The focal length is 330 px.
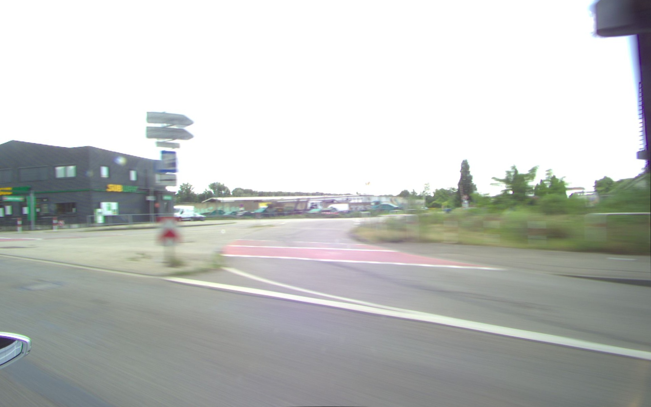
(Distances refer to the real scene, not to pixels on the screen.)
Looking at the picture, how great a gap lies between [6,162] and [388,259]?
4188 centimetres

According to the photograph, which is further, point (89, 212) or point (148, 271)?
point (89, 212)

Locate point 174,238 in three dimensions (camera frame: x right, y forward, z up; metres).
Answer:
(-4.07, 8.91, -0.74)

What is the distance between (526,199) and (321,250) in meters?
32.9

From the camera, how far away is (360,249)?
39.8 feet

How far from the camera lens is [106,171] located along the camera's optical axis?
109ft

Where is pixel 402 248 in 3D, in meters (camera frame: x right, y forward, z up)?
(2.83, 12.27, -1.36)

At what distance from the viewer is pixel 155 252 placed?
38.9ft

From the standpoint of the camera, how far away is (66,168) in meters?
32.2

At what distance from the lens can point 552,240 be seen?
11307 mm

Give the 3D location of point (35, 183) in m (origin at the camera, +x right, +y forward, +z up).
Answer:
(-28.72, 32.88, 2.52)

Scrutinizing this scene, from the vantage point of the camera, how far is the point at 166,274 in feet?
25.2

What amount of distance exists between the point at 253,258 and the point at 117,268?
11.6 feet

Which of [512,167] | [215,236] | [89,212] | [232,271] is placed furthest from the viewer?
[512,167]

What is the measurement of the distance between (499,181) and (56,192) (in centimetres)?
4698

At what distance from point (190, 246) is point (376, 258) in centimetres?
836

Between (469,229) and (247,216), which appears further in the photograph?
(247,216)

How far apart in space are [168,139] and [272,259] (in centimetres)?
425

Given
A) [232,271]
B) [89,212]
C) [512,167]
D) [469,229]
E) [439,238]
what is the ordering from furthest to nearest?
1. [512,167]
2. [89,212]
3. [469,229]
4. [439,238]
5. [232,271]

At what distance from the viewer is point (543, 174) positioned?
36.7m

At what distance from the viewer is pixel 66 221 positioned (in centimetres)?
2869

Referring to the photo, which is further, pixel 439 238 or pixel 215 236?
pixel 215 236

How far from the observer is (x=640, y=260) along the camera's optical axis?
8.14 meters
